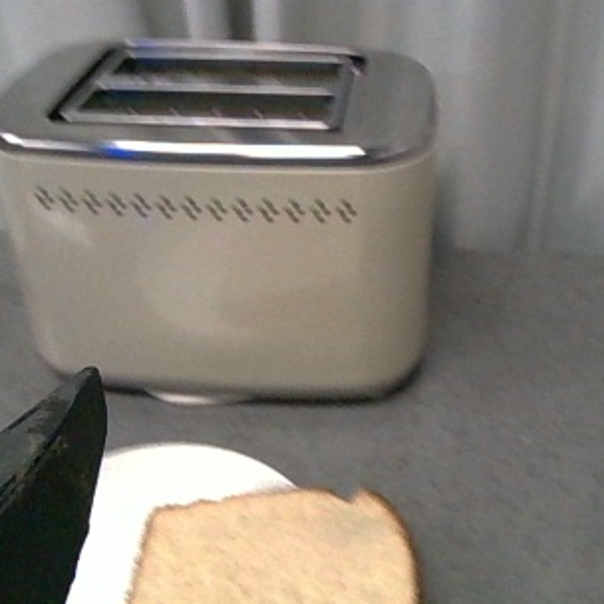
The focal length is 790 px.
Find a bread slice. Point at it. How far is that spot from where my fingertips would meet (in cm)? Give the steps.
Where the fingertips would meet: pixel (410, 390), depth: about 10.0 cm
Bread slice: pixel (279, 585), depth: about 35.9 cm
Ahead = object depth - fingertip depth = 35.9 - 10.0 = 25.9 cm
Right of the fingertips: about -4.0 cm
Down from the fingertips: about 14.8 cm
Distance = sqrt(ahead^2 + right^2 + down^2) = sqrt(25.9^2 + (-4.0)^2 + 14.8^2) = 30.1 cm
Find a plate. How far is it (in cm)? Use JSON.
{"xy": [142, 479], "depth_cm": 43.4}
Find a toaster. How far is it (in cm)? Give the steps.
Position in the image: (217, 201)
Edges: (4, 213), (431, 225)
Span in the image = sqrt((431 - 4)^2 + (225 - 213)^2) = 427 px
Actual span: about 23.6 cm
Distance from the camera = focal length * actual span / span in the image = 790 * 23.6 / 427 = 43.7 cm
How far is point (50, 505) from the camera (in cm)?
8.4
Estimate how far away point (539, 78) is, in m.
0.611
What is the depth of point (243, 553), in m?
0.377
